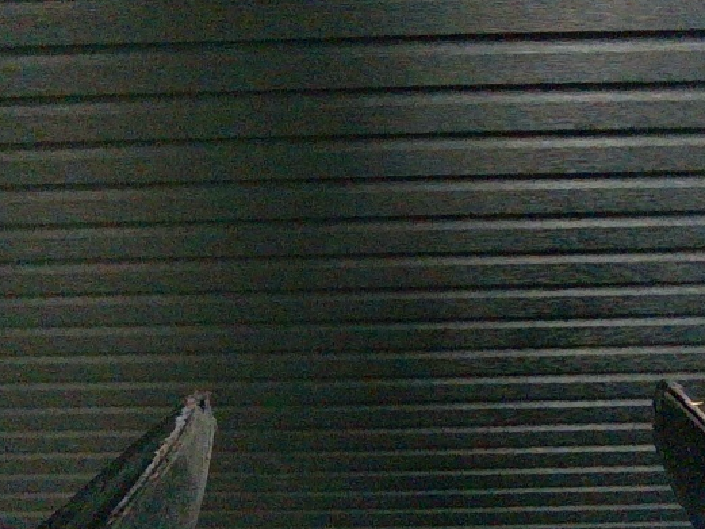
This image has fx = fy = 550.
[request] Is pixel (460,60) located more distant from the camera compared to pixel (125,186)? True or false?
[reply] False.
[request] I'd like to know the distance between pixel (574,8) and pixel (666,180). Roughly is fine. Write numbers in words.
[reply] One hundred millimetres.
[request] Based on this photo, what's the distance between pixel (440,148) and pixel (347,218)? Roughly is fine. Write numbers in words.
[reply] Sixty-one millimetres.
